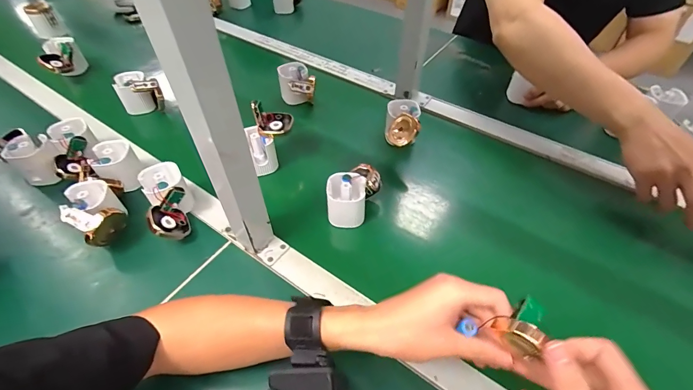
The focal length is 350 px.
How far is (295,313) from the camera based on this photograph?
0.32 meters

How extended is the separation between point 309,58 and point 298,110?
7.66 inches

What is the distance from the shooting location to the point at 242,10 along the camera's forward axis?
1.07m

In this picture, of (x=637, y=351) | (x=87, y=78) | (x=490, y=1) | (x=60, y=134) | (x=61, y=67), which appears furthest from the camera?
(x=87, y=78)

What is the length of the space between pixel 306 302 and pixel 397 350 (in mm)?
91

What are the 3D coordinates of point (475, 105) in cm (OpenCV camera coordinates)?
(30.5, -21.0, 82.2)

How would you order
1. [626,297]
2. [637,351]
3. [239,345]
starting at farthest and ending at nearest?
[626,297] → [637,351] → [239,345]

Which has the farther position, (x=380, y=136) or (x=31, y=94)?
(x=31, y=94)

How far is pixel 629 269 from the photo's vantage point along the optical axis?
50.6 cm

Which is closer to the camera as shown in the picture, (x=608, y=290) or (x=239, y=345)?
(x=239, y=345)

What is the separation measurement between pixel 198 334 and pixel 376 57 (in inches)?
41.74

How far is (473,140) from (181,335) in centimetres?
52.8

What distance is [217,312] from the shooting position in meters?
0.34

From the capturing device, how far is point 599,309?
47.0 cm

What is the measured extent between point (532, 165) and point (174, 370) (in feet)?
2.00

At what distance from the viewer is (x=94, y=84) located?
838 mm

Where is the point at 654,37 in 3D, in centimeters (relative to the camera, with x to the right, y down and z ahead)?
(68.6, -35.2, 77.8)

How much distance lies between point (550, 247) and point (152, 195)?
0.58 metres

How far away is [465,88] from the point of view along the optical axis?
0.82 meters

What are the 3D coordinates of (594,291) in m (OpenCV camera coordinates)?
(0.347, 0.136, 0.486)

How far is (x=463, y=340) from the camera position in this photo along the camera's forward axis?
288 millimetres

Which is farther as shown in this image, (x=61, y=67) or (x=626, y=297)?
(x=61, y=67)

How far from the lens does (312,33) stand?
1114 mm
